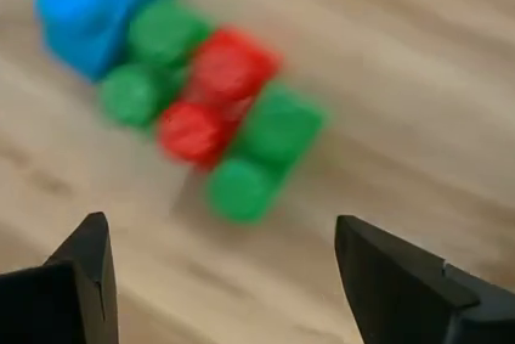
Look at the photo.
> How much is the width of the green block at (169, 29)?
Approximately 27 mm.
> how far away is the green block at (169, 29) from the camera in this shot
I'd estimate 166 mm.
